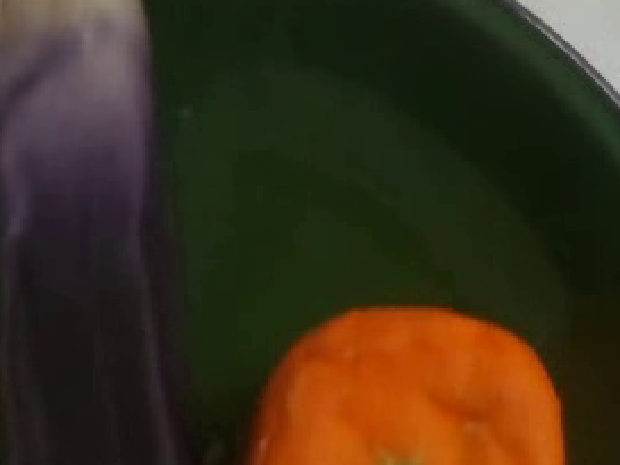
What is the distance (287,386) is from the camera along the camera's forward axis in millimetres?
216

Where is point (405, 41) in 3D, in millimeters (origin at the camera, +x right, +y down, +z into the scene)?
(18, -36, 265)

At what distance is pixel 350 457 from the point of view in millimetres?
209

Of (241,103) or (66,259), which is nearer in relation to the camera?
(66,259)

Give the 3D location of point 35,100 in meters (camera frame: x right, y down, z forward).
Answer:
(-0.048, -0.023, 0.238)

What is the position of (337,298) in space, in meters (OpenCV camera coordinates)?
(0.005, 0.012, 0.259)

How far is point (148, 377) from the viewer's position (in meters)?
0.229

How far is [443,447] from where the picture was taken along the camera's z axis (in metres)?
0.210

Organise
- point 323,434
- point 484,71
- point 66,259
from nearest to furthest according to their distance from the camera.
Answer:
point 323,434
point 66,259
point 484,71

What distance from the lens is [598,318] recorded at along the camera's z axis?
0.838 feet

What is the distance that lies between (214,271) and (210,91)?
0.036 m

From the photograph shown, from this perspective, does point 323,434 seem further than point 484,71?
No

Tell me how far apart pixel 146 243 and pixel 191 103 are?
0.041 m

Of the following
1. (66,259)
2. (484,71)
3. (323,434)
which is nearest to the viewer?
(323,434)

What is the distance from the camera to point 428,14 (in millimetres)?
262

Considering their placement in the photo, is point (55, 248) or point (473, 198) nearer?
point (55, 248)

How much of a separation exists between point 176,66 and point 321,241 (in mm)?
45

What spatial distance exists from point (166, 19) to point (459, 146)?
0.202 ft

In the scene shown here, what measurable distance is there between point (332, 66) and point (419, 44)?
1.7cm

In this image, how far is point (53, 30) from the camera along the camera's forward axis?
239 mm

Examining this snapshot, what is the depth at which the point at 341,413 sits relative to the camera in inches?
8.31

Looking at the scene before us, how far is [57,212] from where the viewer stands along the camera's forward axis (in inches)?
9.32
